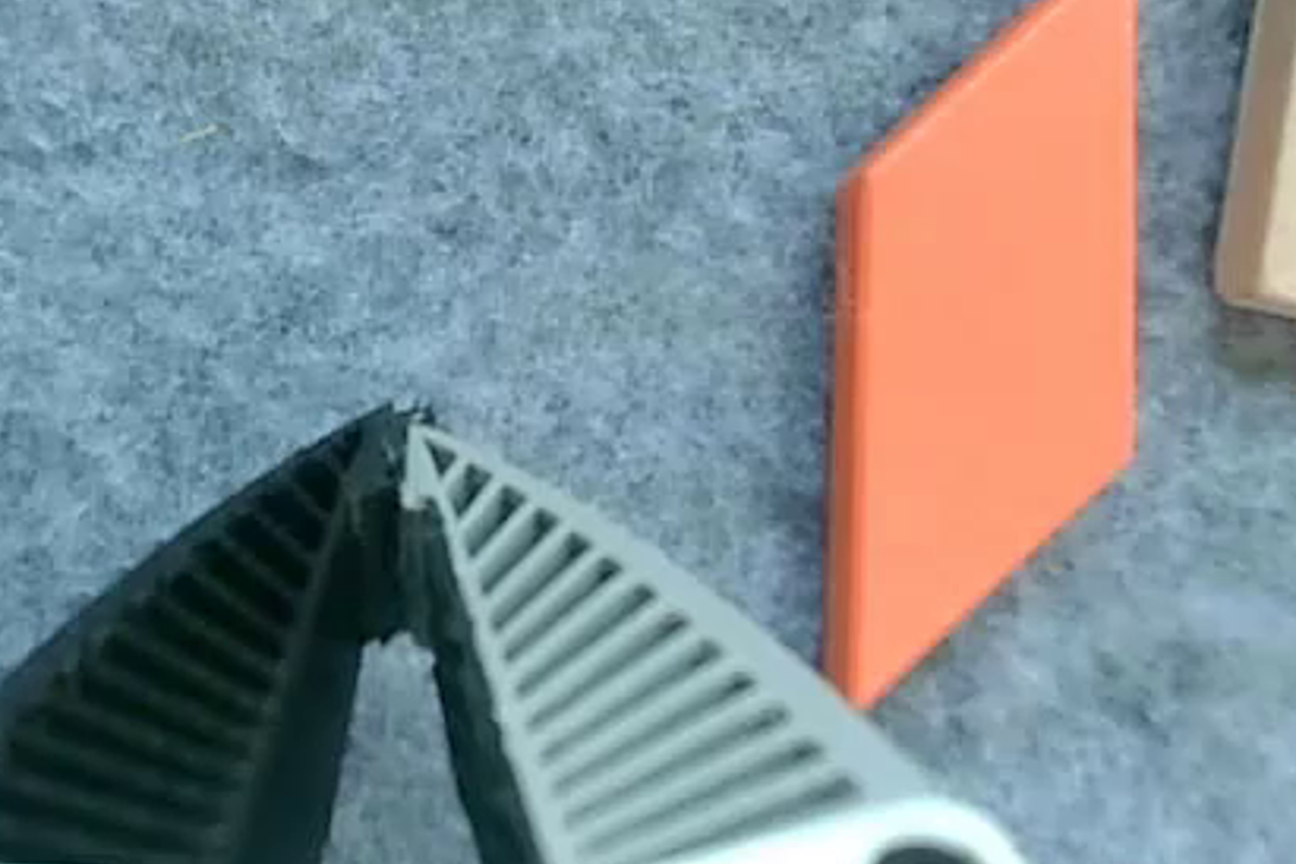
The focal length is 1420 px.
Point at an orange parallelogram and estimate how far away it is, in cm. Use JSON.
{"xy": [982, 354], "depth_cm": 12.7}
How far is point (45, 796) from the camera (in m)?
0.084
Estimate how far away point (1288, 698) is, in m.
0.132
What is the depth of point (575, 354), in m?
0.135
